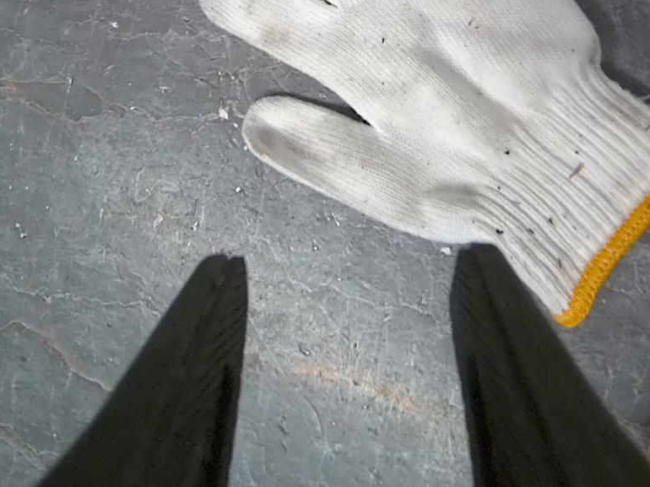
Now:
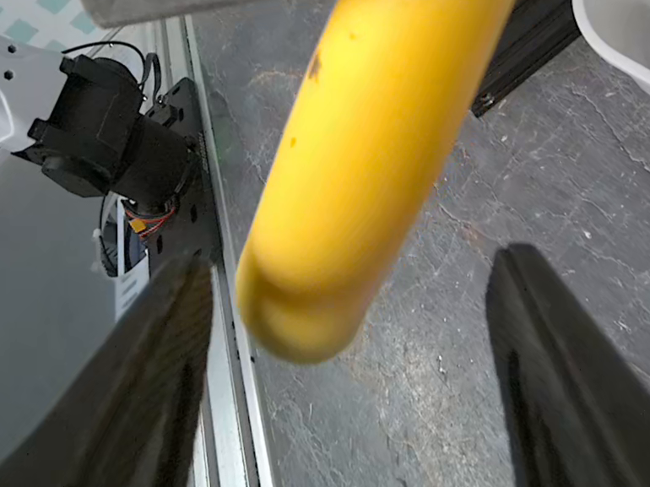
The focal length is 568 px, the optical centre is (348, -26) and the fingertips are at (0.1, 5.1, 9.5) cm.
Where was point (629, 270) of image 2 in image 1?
[156, 36]
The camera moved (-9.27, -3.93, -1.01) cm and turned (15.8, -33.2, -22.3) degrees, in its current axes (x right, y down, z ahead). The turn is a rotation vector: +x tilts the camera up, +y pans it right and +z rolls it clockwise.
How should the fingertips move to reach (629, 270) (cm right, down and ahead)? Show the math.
Match in image 1: (156, 36)
Lens distortion: small
With the camera's turn undone = (156, 36) rotated by (-15.8, 33.2, 22.3) degrees = (446, 183)
Disparity in x = 446 - 629 = -183 px
Pixels from centre = 446 - 348 = 98 px
Depth = (focal length · move right - pixels from centre · move ahead) / disparity = (568 · (-9.27) - 98 · (-1.01)) / (-183) = (-5265.36 - (-98.98)) / (-183) = -5166.38 / (-183) = 28.2 cm
Right of the camera ≈ 14.0 cm
Down from the camera ≈ 13.8 cm
From the fingertips = (right, down, depth) - fingertips = (14.0, 13.8, 28.2) - (0.1, 5.1, 9.5) = (13.9, 8.7, 18.7) cm
Between the fingers? no
